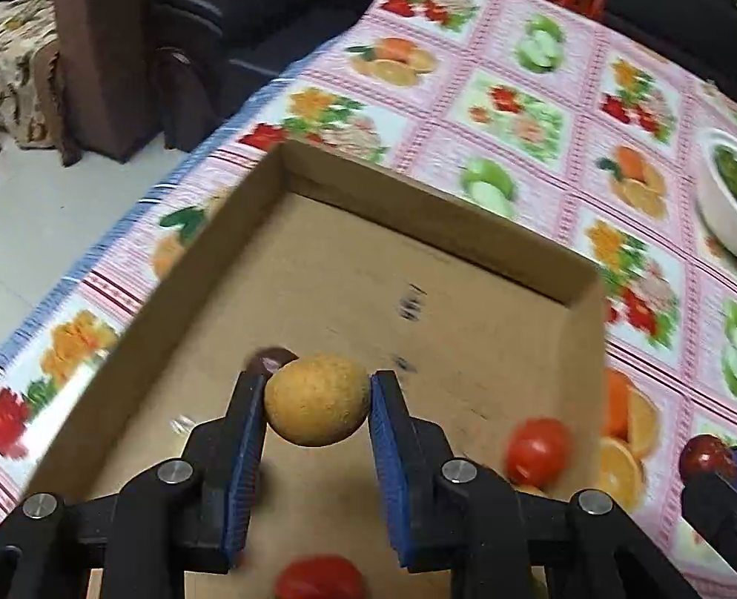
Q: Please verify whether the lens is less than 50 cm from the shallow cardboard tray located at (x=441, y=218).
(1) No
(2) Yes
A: 2
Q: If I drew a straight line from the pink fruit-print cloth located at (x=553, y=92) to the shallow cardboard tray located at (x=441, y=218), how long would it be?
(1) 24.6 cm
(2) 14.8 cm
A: 1
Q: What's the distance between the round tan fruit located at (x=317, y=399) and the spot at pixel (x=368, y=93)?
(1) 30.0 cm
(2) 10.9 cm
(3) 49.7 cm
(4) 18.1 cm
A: 1
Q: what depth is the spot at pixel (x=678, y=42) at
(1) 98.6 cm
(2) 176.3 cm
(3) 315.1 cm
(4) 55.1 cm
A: 1
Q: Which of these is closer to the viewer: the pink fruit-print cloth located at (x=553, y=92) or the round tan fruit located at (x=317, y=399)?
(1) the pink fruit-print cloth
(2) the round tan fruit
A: 2
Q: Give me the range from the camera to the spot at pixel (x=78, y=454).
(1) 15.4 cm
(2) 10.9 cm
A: 1
